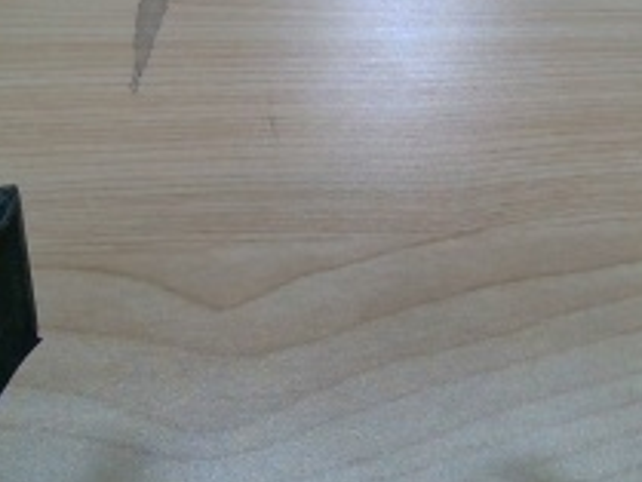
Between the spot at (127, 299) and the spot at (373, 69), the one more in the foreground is the spot at (127, 299).
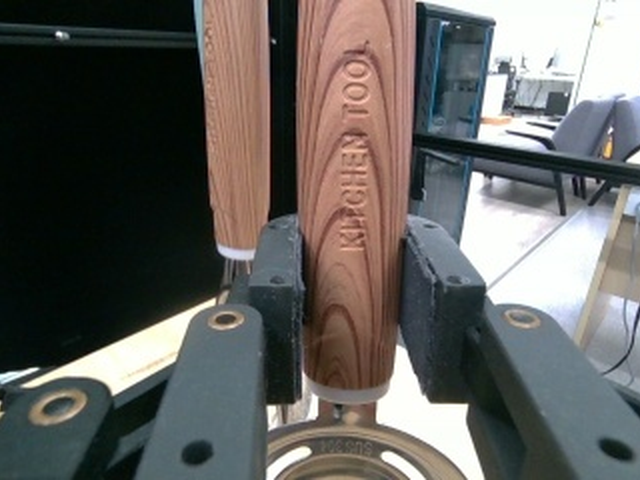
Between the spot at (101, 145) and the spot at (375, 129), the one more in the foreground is the spot at (375, 129).
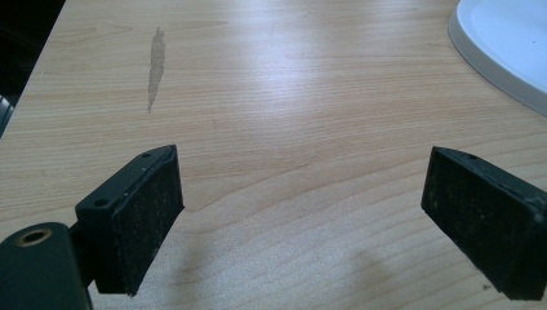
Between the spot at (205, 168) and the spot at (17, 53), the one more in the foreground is the spot at (205, 168).
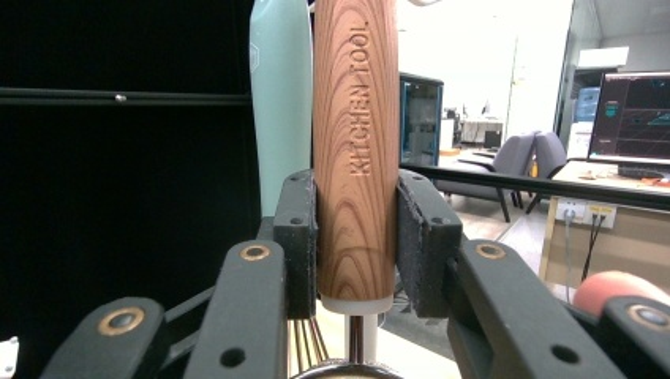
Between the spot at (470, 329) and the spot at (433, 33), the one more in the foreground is the spot at (470, 329).
